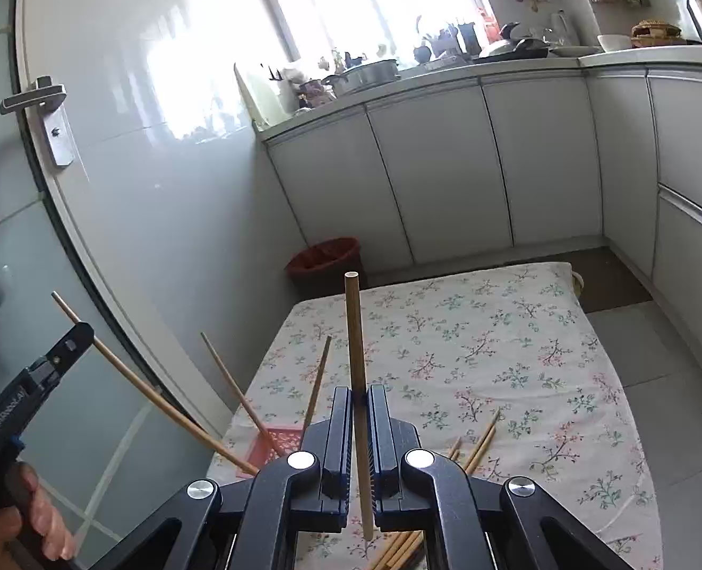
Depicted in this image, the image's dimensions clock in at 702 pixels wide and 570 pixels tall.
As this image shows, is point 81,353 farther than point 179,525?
Yes

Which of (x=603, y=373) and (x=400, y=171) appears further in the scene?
(x=400, y=171)

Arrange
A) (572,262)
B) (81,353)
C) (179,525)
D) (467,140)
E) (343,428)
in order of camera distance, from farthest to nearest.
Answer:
1. (572,262)
2. (467,140)
3. (81,353)
4. (343,428)
5. (179,525)

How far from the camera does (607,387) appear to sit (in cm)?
31.8

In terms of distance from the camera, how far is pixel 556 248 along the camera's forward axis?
109.5cm

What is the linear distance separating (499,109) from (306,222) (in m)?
0.832

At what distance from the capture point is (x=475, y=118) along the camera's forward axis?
36.65 inches

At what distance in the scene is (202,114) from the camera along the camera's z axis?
2.645ft

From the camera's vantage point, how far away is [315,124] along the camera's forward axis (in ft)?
3.465

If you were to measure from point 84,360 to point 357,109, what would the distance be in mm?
1039

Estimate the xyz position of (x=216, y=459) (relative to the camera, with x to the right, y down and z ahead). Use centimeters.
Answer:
(-22.2, 27.9, 44.4)

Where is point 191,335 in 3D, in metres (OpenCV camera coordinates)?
(-0.364, 0.108, 0.676)

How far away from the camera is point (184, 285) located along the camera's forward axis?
0.686m

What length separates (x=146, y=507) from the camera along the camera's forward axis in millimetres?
344

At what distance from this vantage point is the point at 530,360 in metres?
0.414

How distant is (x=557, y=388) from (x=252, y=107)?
124.0cm

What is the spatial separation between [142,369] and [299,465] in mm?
490

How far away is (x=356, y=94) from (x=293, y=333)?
810 mm

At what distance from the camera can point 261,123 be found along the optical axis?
1083 mm

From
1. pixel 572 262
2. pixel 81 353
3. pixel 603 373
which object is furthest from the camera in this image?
pixel 572 262

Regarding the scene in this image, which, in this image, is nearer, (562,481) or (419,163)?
(562,481)

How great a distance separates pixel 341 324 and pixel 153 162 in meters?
0.582

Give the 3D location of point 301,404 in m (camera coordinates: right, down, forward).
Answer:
(-0.081, 0.192, 0.500)
